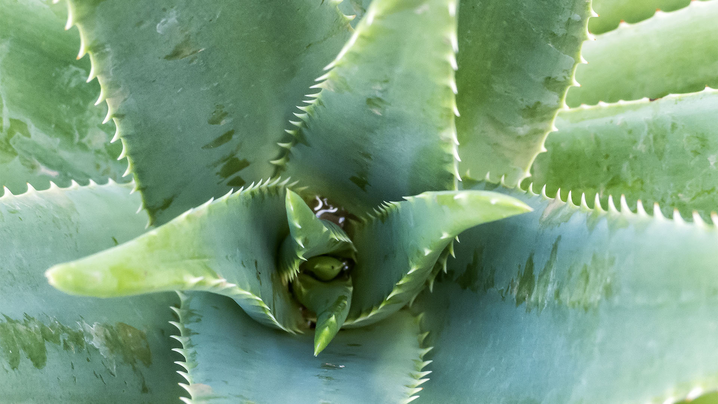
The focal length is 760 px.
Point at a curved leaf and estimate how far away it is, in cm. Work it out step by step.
Position in the image: (202, 257)
Opposite edges: (46, 274), (277, 248)
Size in the image = √((277 − 46)² + (274 − 248)²) = 232 px
Real size ≈ 11.7 cm
Distance from the camera = focal length × real size / size in the image = 760 × 11.7 / 232 = 38.3 cm
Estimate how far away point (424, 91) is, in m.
0.389
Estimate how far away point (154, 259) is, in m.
0.340
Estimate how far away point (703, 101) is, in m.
0.520
